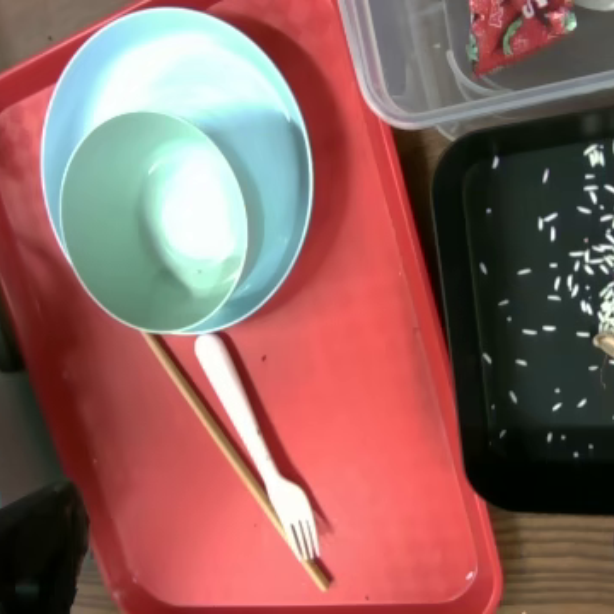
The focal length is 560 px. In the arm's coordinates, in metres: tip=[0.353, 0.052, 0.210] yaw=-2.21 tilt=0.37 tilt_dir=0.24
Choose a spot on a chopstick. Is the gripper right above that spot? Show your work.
Chopstick: pixel (319, 577)
Spot straight below the gripper: (467, 300)
Gap right in the picture ~ -0.087 m
Gap up in the picture ~ -0.194 m
Picture right, in the arm's axes = (cos(yaw), sin(yaw)) = (cos(-2.21), sin(-2.21)) = (-0.597, -0.803)
Picture up, in the arm's axes = (-sin(yaw), cos(yaw)) = (0.803, -0.597)
Move = gap right * picture right + gap up * picture up = -0.087 * (-0.597, -0.803) + (-0.194) * (0.803, -0.597) = (-0.104, 0.186) m
Target = tip + move = (0.353, 0.052) + (-0.104, 0.186) = (0.249, 0.238) m
Length of the move = sqrt((-0.104)**2 + 0.186**2) = 0.213 m
Lined up (within 0.02 m)? 0.213 >= 0.02, so no
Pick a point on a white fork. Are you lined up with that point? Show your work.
White fork: pixel (290, 502)
Spot straight below the gripper: (467, 300)
Gap right in the picture ~ -0.107 m
Gap up in the picture ~ -0.142 m
Picture right, in the arm's axes = (cos(yaw), sin(yaw)) = (cos(-2.21), sin(-2.21)) = (-0.597, -0.803)
Picture up, in the arm's axes = (-sin(yaw), cos(yaw)) = (0.803, -0.597)
Move = gap right * picture right + gap up * picture up = -0.107 * (-0.597, -0.803) + (-0.142) * (0.803, -0.597) = (-0.050, 0.171) m
Target = tip + move = (0.353, 0.052) + (-0.050, 0.171) = (0.303, 0.223) m
Length of the move = sqrt((-0.050)**2 + 0.171**2) = 0.178 m
Lined up (within 0.02 m)? 0.178 >= 0.02, so no
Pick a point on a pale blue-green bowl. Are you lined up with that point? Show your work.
Pale blue-green bowl: pixel (169, 62)
Spot straight below the gripper: (467, 300)
Gap right in the picture ~ -0.178 m
Gap up in the picture ~ 0.129 m
Picture right, in the arm's axes = (cos(yaw), sin(yaw)) = (cos(-2.21), sin(-2.21)) = (-0.597, -0.803)
Picture up, in the arm's axes = (-sin(yaw), cos(yaw)) = (0.803, -0.597)
Move = gap right * picture right + gap up * picture up = -0.178 * (-0.597, -0.803) + 0.129 * (0.803, -0.597) = (0.210, 0.066) m
Target = tip + move = (0.353, 0.052) + (0.210, 0.066) = (0.563, 0.118) m
Length of the move = sqrt(0.210**2 + 0.066**2) = 0.220 m
Lined up (within 0.02 m)? 0.220 >= 0.02, so no
